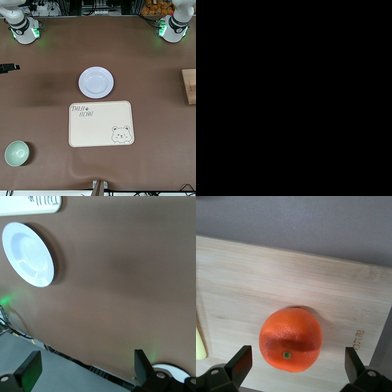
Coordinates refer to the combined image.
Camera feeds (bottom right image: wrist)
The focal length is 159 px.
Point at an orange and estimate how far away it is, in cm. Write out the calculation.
Position in the image: (290, 339)
Endpoints: (290, 307), (290, 372)
Span in pixels = 372 − 307 = 65 px
True span ≈ 7.3 cm
Depth = focal length × true span ÷ span in pixels = 159 × 7.3 ÷ 65 = 17.9 cm
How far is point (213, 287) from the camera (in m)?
0.211
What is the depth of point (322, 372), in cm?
24.2
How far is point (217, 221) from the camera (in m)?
0.193
